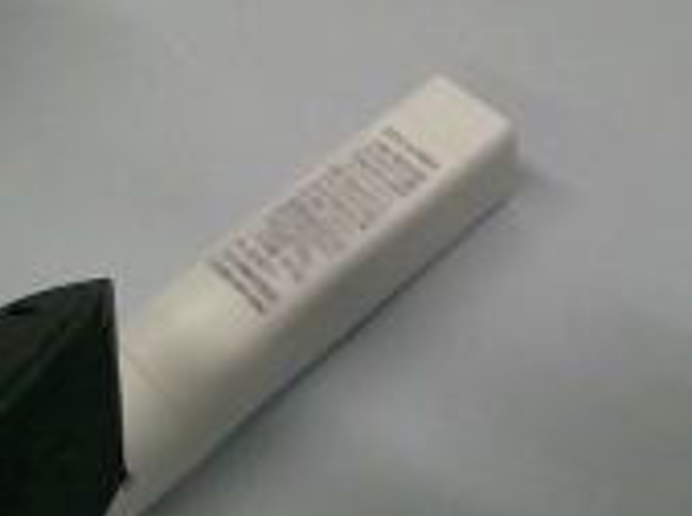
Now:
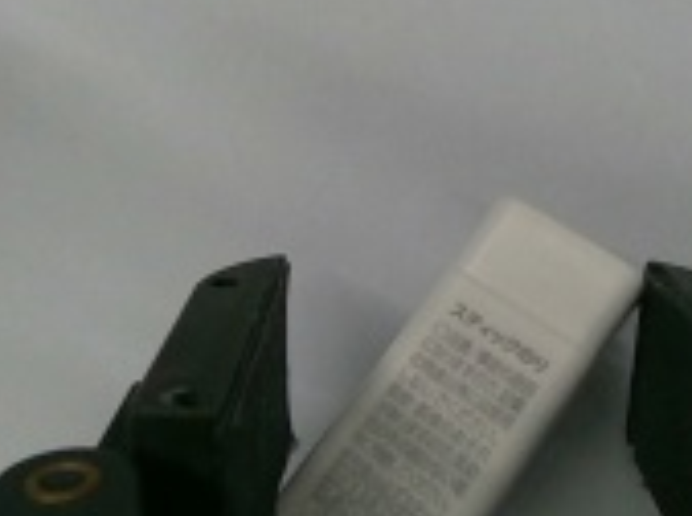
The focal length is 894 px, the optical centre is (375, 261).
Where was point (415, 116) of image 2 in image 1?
[366, 53]
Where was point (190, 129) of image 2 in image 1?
[203, 55]
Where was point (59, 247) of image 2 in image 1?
[99, 126]
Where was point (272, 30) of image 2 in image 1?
out of view
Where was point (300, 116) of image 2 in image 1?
[283, 50]
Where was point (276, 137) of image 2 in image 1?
[264, 62]
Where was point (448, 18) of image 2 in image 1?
out of view
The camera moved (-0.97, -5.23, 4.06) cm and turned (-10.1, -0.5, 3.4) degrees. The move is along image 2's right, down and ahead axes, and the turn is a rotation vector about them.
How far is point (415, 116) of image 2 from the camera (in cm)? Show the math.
Same point in image 1: (366, 53)
Lens distortion: small
With the camera's turn undone = (366, 53) rotated by (10.1, 0.5, -3.4) degrees = (356, -121)
Disparity in y = -121 - 116 = -237 px
Pixels from centre = -121 - 261 = -382 px
Depth = (focal length * move down - pixels from centre * move ahead) / disparity = (894 * (-5.23) - (-382) * 4.06) / (-237) = (-4675.62 - (-1550.92)) / (-237) = -3124.7 / (-237) = 13.2 cm
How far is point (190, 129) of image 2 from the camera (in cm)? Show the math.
Same point in image 1: (203, 55)
Lens distortion: small
With the camera's turn undone = (203, 55) rotated by (10.1, 0.5, -3.4) degrees = (184, -108)
Disparity in y = -108 - 129 = -237 px
Pixels from centre = -108 - 261 = -369 px
Depth = (focal length * move down - pixels from centre * move ahead) / disparity = (894 * (-5.23) - (-369) * 4.06) / (-237) = (-4675.62 - (-1498.14)) / (-237) = -3177.48 / (-237) = 13.4 cm
